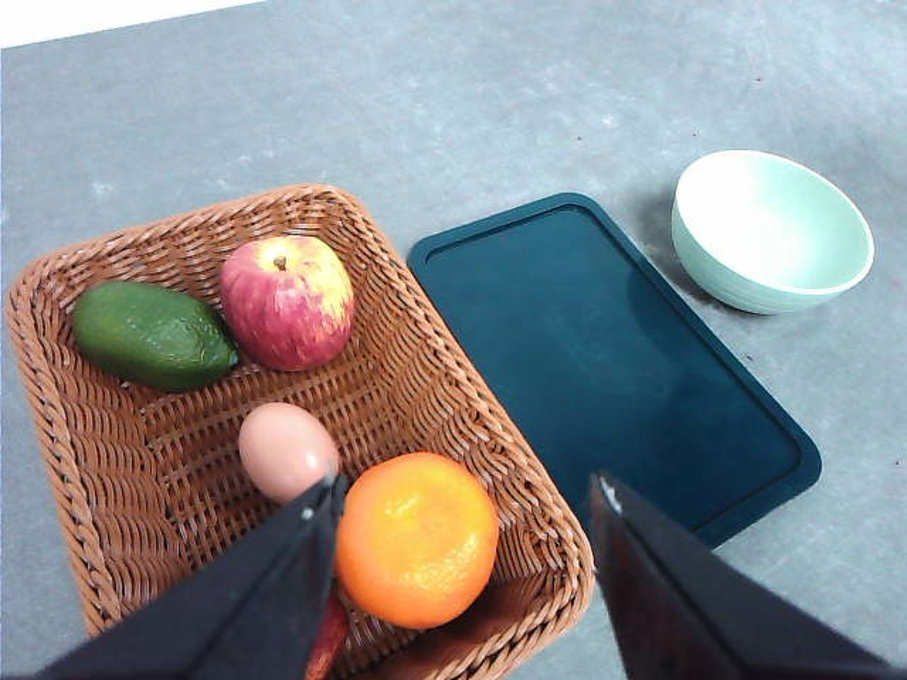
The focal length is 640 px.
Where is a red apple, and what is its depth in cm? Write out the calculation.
Location: (285, 284)
Edge pixels: (277, 236), (299, 369)
Size in pixels = √((299 − 277)² + (369 − 236)²) = 135 px
Physical size ≈ 7.6 cm
Depth = focal length × physical size / size in pixels = 640 × 7.6 / 135 = 36.0 cm
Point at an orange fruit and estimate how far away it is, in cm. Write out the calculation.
Location: (417, 531)
Edge pixels: (396, 623), (438, 456)
Size in pixels = √((438 − 396)² + (623 − 456)²) = 172 px
Physical size ≈ 7.4 cm
Depth = focal length × physical size / size in pixels = 640 × 7.4 / 172 = 27.5 cm
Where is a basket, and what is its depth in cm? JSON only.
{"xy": [152, 489], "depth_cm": 33.2}
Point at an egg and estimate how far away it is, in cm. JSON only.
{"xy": [288, 452], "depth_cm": 31.6}
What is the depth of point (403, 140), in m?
0.54
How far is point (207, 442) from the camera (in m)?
0.36
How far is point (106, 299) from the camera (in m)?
0.34
